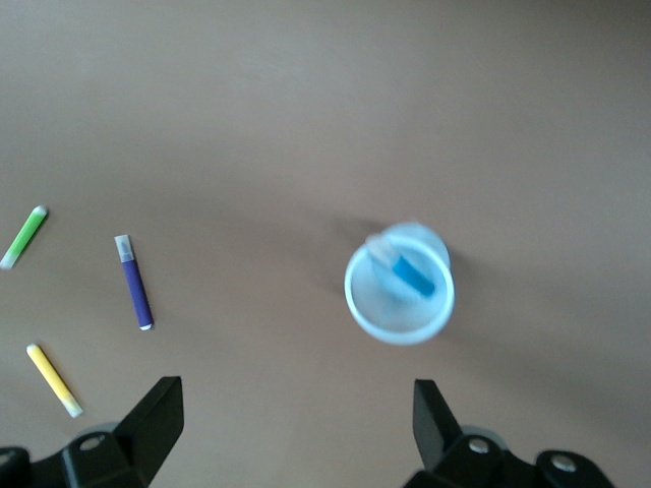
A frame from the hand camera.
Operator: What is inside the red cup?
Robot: The cup is light blue, not red; it holds a blue marker.
Operator: In three-dimensional space, how far apart are the point at (x=15, y=143) and the point at (x=361, y=193)? Give it in inches. Leave out the unit.
Robot: 20.0
Operator: From the blue cup at (x=392, y=318), how far is the point at (x=165, y=141)? Give it in inches. Leave out the unit.
Robot: 13.5
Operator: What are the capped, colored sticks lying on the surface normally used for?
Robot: Drawing, coloring or writing.
Operator: Need depth of the point at (x=361, y=193) from the camera. Give it in inches. Leave out the unit.
Robot: 16.4
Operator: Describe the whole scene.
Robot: A plain grayish-brown surface is seen from above, with a light blue cup right of center that has a blue marker in it. Green, purple-blue and yellow markers lie loose on the left side. Two black gripper fingers reach in from the bottom edge.
